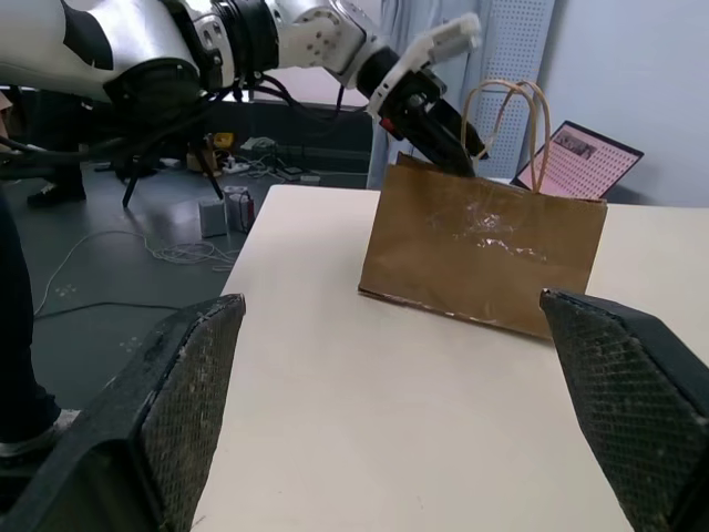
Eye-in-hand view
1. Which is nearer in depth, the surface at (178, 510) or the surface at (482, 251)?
surface at (178, 510)
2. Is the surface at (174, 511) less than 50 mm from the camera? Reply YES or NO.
NO
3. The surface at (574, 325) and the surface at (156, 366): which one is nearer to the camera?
surface at (156, 366)
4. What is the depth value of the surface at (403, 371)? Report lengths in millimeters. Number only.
345
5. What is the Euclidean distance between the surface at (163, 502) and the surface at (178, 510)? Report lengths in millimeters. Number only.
6
